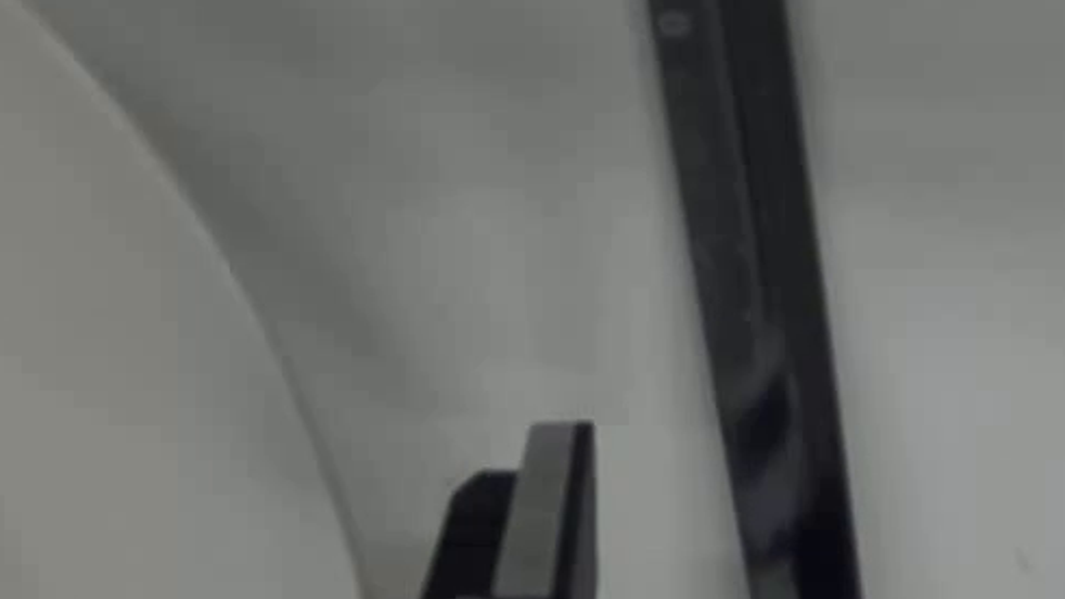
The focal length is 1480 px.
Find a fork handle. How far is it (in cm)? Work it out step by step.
Position in the image: (747, 218)
Endpoints: (709, 374), (834, 355)
Span in the image = sqrt((834 - 709)^2 + (374 - 355)^2) = 126 px
Real span: about 1.5 cm
Depth = focal length * real span / span in the image = 1480 * 1.5 / 126 = 17.6 cm
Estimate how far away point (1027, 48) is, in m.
0.174
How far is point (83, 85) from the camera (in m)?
0.150
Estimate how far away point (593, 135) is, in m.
0.175
